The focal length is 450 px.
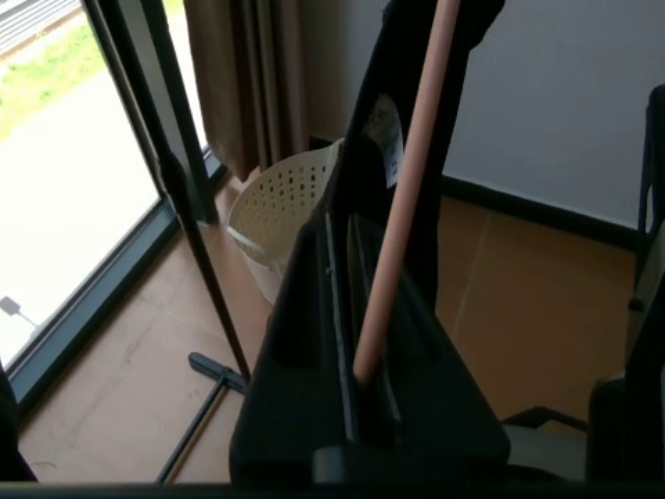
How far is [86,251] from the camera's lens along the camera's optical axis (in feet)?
4.768

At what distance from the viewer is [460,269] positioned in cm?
149.5

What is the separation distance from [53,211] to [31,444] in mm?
669

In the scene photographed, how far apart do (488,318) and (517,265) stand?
0.784 ft

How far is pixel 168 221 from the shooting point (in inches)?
61.43

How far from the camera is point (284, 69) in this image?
133.5 cm

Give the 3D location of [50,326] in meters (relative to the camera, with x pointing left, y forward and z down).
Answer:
(0.838, 1.294, 0.229)

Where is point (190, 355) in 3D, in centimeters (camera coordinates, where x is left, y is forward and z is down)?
(40.6, 127.0, 30.3)

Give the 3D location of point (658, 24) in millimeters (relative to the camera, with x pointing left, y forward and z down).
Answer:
(-742, 1063, -514)

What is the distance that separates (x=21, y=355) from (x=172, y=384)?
442 millimetres

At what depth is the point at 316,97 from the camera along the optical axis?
1.624 meters

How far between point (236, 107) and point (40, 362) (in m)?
0.943

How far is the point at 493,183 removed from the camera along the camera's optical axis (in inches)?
62.86

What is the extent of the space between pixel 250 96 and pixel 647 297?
1.259m

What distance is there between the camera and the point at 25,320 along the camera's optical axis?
1297mm

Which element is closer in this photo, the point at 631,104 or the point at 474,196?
the point at 631,104

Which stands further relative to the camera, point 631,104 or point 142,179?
point 142,179

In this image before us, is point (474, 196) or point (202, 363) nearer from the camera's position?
point (202, 363)

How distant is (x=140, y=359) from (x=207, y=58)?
904 mm

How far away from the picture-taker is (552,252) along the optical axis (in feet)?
5.054

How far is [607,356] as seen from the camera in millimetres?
1320
